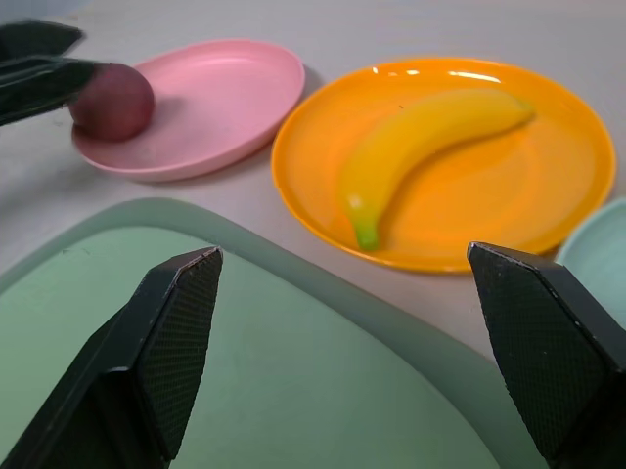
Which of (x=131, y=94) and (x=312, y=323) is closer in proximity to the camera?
(x=312, y=323)

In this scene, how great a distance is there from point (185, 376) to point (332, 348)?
0.11m

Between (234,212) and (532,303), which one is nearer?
(532,303)

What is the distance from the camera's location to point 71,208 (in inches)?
11.28

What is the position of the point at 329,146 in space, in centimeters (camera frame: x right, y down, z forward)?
(1.5, -6.2, 27.1)

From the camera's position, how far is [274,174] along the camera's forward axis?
0.24 meters

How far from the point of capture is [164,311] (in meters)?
0.07

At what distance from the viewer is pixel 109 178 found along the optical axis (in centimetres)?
30.5

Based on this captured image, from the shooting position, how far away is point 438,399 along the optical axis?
0.511 ft

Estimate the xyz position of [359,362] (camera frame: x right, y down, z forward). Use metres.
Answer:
(0.023, 0.057, 0.172)

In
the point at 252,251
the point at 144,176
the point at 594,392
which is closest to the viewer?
the point at 594,392

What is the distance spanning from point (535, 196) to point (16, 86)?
0.28 m

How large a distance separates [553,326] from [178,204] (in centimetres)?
24.2

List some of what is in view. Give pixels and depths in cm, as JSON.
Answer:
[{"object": "yellow plate", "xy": [445, 165], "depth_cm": 24.2}]

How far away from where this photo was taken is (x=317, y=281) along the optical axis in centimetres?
20.5

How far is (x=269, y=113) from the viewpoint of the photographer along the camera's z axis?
31.2 centimetres

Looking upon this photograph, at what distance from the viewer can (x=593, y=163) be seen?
208 mm

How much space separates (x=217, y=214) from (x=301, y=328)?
0.10m
